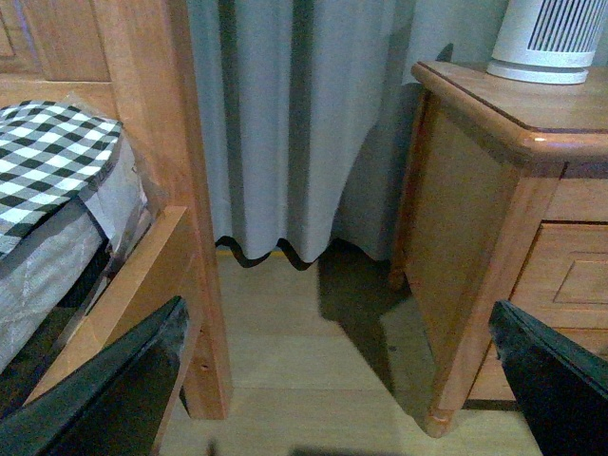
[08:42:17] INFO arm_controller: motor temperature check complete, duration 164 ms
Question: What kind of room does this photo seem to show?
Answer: It looks like a bedroom, with wooden furniture standing on a smooth floor.

Question: Operator question: is the nightstand seen at 475,218 on the right of the gripper?
Answer: yes

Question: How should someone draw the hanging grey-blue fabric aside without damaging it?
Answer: Grip the fabric gently and slide it sideways rather than pulling it down.

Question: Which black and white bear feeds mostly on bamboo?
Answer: The giant panda

Question: Suppose you drive the end effector forward by 20 cm. Would you still come up short of the nightstand seen at 475,218?
Answer: yes

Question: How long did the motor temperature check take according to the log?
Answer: 164 ms

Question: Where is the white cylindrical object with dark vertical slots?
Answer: On top of the wooden cabinet

